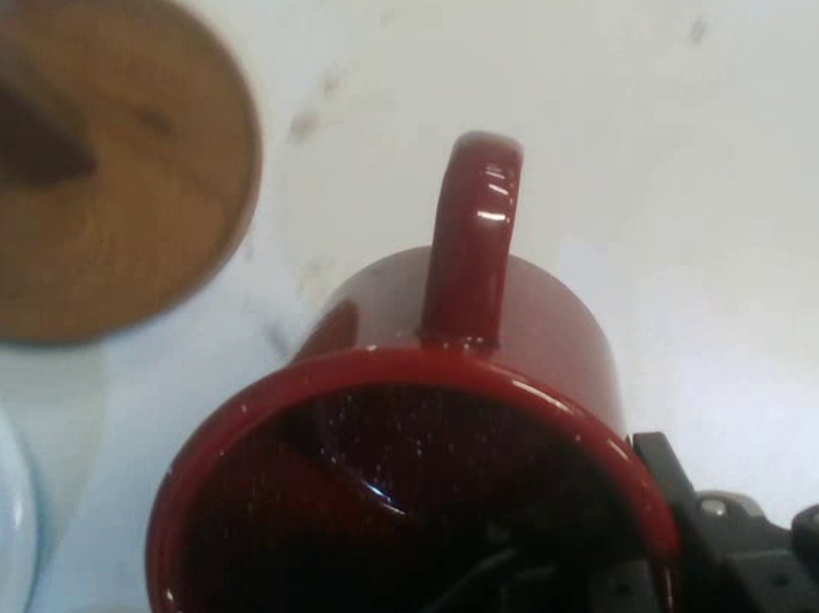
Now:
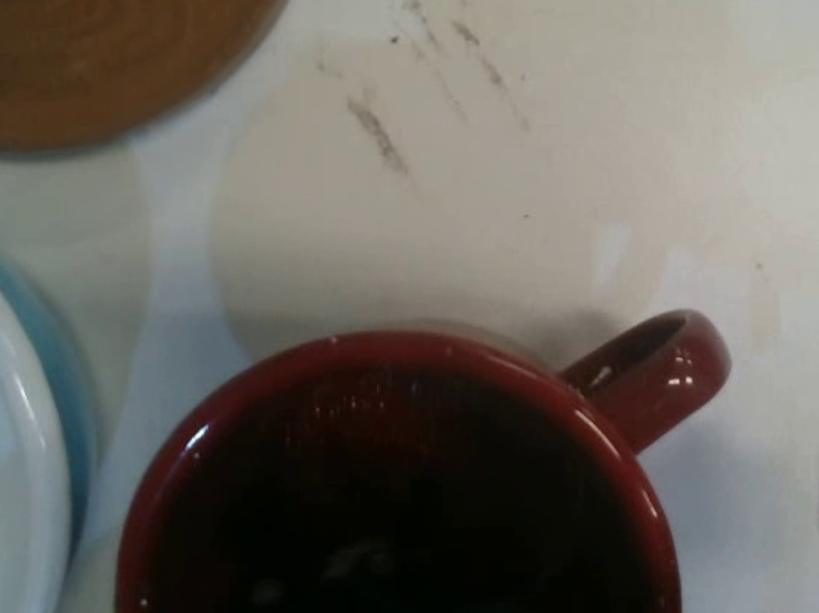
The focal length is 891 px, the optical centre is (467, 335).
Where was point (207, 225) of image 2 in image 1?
[149, 405]
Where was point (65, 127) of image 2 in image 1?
[61, 332]
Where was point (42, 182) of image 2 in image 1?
[35, 368]
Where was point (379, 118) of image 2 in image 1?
[281, 342]
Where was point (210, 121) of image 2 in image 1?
[163, 335]
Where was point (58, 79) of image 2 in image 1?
[62, 299]
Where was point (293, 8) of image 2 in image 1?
[231, 267]
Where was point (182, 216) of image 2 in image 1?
[132, 398]
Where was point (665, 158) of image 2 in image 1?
hidden
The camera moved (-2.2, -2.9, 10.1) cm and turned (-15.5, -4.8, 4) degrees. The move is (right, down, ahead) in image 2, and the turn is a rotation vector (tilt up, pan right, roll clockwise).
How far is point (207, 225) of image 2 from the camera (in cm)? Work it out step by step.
Match in image 1: (149, 405)
Lens distortion: small
Without the rotation = (149, 405) rotated by (15.5, 4.8, -4) degrees = (225, 182)
Parallax in y = 182 − 225 = -43 px
Pixels from centre = 182 − 335 = -153 px
Depth = (focal length × move down − pixels from centre × move ahead) / parallax = (891 × (-2.9) − (-153) × 10.1) / (-43) = (-2583.9 − (-1545.3)) / (-43) = -1038.6 / (-43) = 24.2 cm
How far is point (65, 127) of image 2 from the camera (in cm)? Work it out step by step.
Match in image 1: (61, 332)
Lens distortion: small
Without the rotation = (61, 332) rotated by (15.5, 4.8, -4) degrees = (129, 116)
Parallax in x = 129 − 65 = 64 px
Pixels from centre = 129 − 467 = -338 px
Depth = (focal length × move right − pixels from centre × move ahead) / parallax = (891 × (-2.2) − (-338) × 10.1) / 64 = (-1960.2 − (-3413.8)) / 64 = 1453.6 / 64 = 22.7 cm
